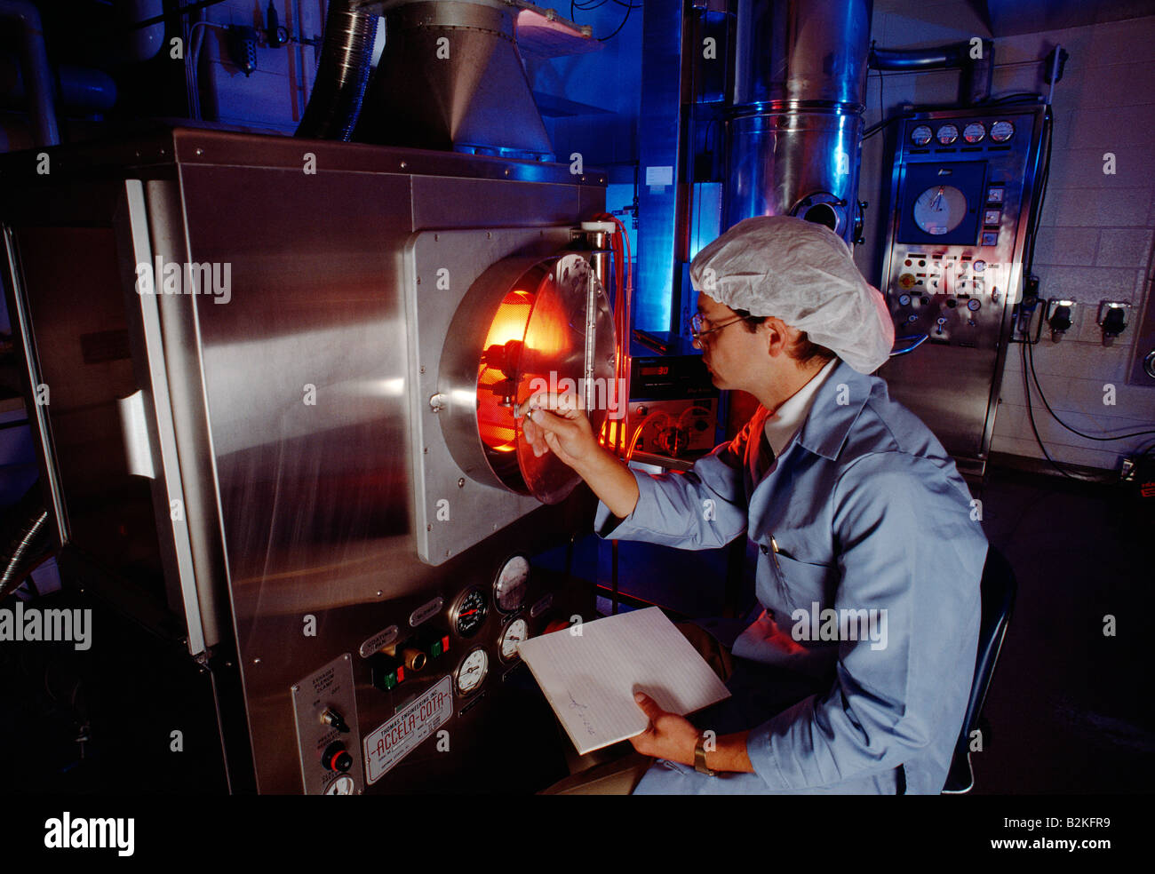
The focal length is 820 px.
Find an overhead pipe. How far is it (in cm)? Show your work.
Position in the image: (945, 61)
Endpoints: (870, 52), (993, 73)
Size in the image = √((993 - 870)² + (73 - 52)²) = 125 px
True size ≈ 48.0 cm
Distance = focal length · true size / size in the image = 820 · 48.0 / 125 = 314.9 cm
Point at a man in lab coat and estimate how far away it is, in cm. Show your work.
Position in the image: (813, 536)
Endpoints: (758, 218), (846, 790)
Size in the image = √((846 - 758)² + (790 - 218)²) = 579 px
True size ≈ 76.2 cm
Distance = focal length · true size / size in the image = 820 · 76.2 / 579 = 107.9 cm
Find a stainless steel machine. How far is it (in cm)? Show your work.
Position in the image: (959, 265)
Endpoints: (959, 465), (973, 108)
Size in the image = √((973 - 959)² + (465 - 108)²) = 357 px
True size ≈ 141.8 cm
Distance = focal length · true size / size in the image = 820 · 141.8 / 357 = 325.7 cm
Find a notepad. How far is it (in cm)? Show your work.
Position in the image: (617, 674)
Endpoints: (534, 677), (716, 674)
Size in the image = √((716 - 534)² + (677 - 674)²) = 182 px
True size ≈ 25.8 cm
Distance = focal length · true size / size in the image = 820 · 25.8 / 182 = 116.2 cm
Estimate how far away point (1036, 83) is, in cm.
313.1
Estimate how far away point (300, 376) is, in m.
0.859
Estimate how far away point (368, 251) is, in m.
0.899
